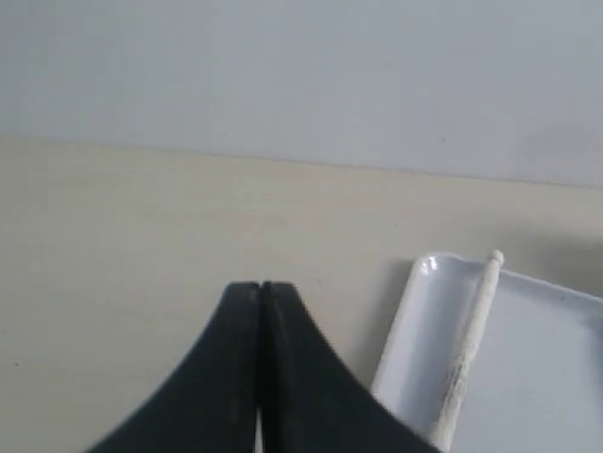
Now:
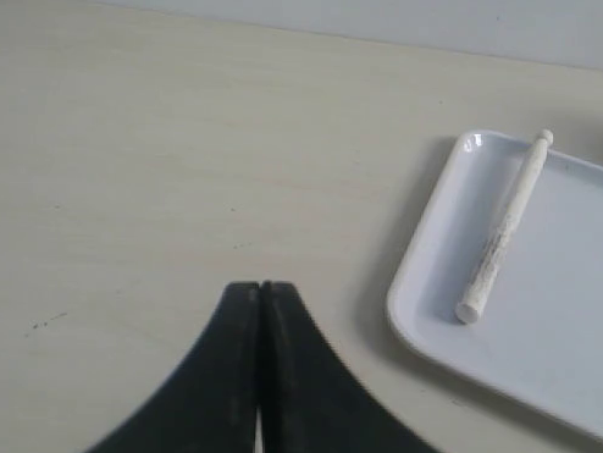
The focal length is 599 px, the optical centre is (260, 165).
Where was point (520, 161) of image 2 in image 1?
[475, 284]
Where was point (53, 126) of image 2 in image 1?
[14, 273]
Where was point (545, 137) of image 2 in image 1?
[496, 258]
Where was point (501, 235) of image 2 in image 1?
[461, 365]
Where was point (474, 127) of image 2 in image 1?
[429, 249]
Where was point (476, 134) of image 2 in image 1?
[432, 257]
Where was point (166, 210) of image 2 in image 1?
[127, 358]
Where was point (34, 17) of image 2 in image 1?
[0, 159]
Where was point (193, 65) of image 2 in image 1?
[156, 199]
